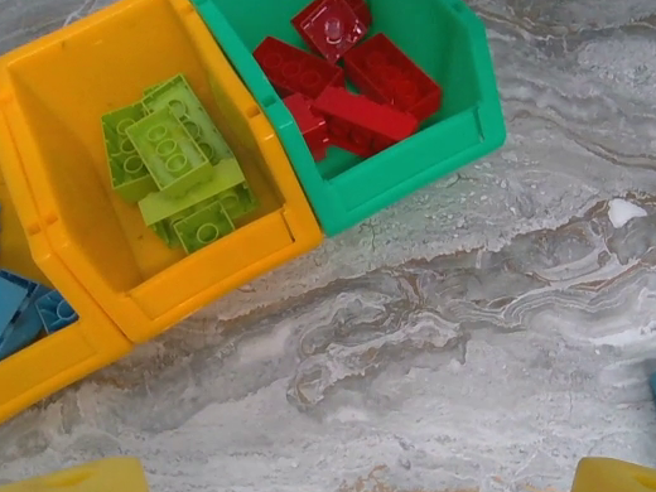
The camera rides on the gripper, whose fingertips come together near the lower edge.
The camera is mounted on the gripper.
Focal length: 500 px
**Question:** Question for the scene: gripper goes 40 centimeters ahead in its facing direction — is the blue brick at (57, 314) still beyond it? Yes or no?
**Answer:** no

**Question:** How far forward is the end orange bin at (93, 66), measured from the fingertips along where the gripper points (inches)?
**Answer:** 10 inches

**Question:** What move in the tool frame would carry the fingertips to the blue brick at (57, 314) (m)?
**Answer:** left by 0.17 meters, down by 0.06 meters, forward by 0.18 meters

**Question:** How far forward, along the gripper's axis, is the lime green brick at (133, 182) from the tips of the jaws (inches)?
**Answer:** 9 inches

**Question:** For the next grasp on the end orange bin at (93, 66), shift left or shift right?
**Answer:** left

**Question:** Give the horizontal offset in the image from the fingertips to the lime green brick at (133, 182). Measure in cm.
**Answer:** left by 14 centimeters

